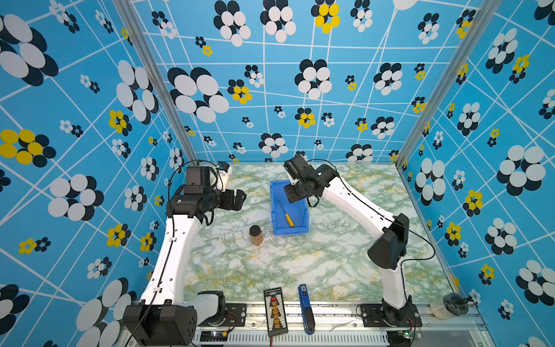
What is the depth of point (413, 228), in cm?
96.1
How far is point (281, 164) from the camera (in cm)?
123.1
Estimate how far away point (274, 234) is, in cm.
91.5
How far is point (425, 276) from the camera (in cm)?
83.2
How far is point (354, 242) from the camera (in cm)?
92.8
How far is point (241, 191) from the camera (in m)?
0.676
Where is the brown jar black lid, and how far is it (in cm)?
(256, 234), 85.0 cm
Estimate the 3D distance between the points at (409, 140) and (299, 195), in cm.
76.1
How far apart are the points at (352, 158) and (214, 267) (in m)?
0.918
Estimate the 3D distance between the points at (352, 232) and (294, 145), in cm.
54.6
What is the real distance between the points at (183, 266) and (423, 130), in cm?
116.0
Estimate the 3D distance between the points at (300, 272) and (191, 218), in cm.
54.0
